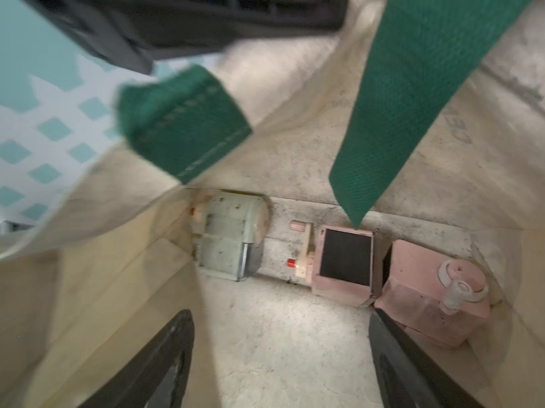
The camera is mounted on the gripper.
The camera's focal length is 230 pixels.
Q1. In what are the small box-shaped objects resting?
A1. A beige fabric bag or bin

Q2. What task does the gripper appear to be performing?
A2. Handling small objects in a fabric bag

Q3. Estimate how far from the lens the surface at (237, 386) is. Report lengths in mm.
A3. About 216 mm

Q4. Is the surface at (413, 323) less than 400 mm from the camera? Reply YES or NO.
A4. YES

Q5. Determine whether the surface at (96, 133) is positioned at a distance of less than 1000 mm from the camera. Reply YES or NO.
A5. YES

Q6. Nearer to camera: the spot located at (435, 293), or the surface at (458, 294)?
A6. The surface at (458, 294)

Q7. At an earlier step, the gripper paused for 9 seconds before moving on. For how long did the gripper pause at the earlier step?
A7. The gripper paused for 9 seconds.

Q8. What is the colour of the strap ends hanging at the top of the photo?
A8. Dark green

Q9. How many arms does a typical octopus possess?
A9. A typical octopus possesses eight arms.

